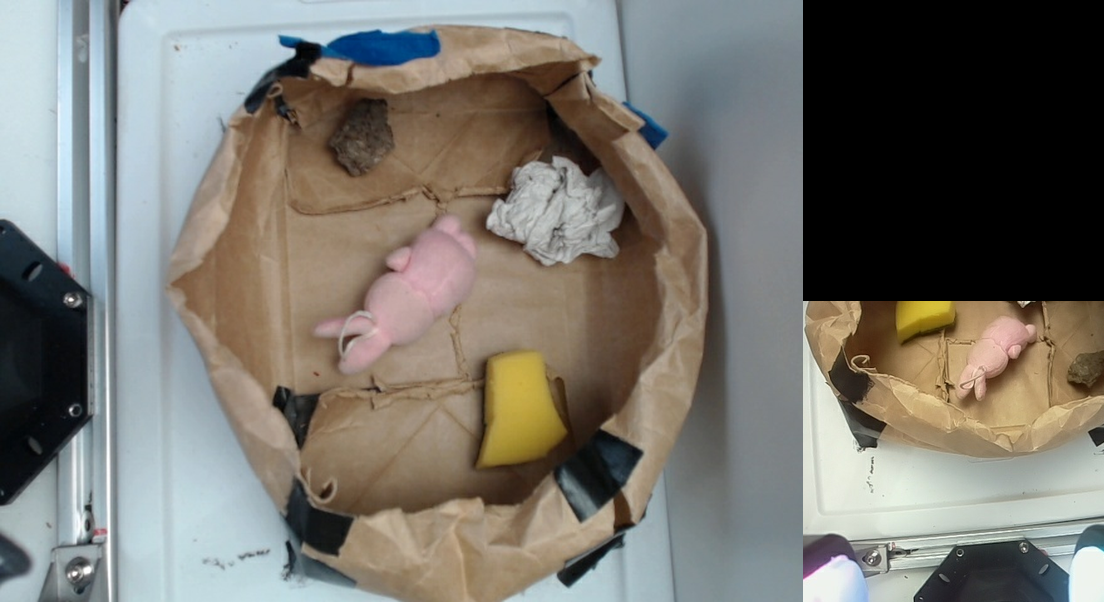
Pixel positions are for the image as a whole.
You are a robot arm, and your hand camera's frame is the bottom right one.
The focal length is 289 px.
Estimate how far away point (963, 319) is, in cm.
30.1
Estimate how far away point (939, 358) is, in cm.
29.2
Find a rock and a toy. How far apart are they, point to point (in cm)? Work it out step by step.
Rock: at (1089, 367), depth ~ 26.6 cm
Toy: at (997, 350), depth ~ 25.3 cm
Difference in the image plane ~ 9.0 cm
Depth difference = 26.6 - 25.3 = 1.3 cm
Straight-line distance = sqrt(difference in the image plane**2 + depth difference**2) = sqrt(9.0**2 + 1.3**2) = 9.1 cm
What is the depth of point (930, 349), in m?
0.30
